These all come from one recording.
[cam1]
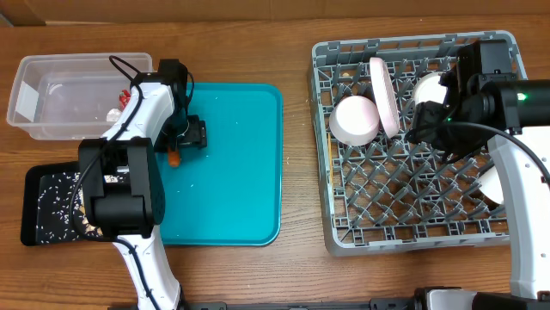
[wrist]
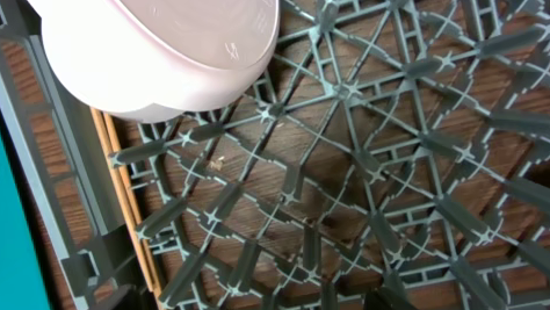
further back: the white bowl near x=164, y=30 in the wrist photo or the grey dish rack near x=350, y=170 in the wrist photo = the grey dish rack
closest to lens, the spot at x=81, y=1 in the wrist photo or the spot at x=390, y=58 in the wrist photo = the spot at x=81, y=1 in the wrist photo
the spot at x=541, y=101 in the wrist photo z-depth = 11.7 in
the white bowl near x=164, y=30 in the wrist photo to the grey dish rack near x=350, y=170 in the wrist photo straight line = 7.7 in
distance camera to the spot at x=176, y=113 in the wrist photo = 10.6 in
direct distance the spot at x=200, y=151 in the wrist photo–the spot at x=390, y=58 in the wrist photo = 6.7 in
